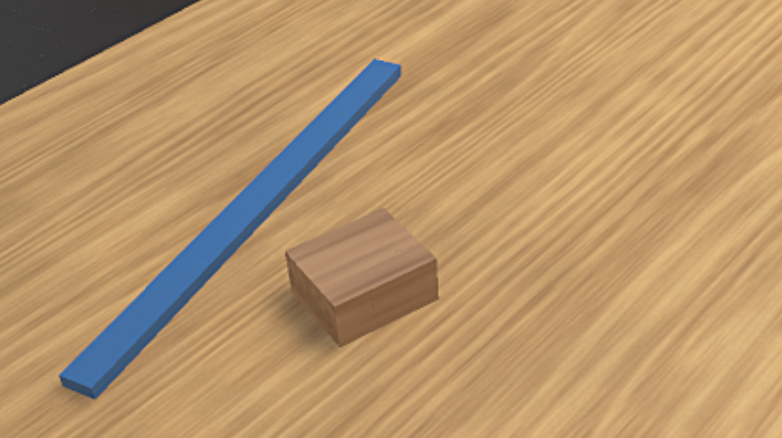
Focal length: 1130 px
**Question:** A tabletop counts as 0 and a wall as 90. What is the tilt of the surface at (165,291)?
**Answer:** About 1°

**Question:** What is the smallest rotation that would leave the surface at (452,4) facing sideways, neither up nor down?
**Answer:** About 90°

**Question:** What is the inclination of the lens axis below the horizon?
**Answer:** About 39°

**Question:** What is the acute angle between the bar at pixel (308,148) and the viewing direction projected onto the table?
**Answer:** About 32°

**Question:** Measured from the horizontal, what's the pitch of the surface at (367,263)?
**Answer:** About 0°

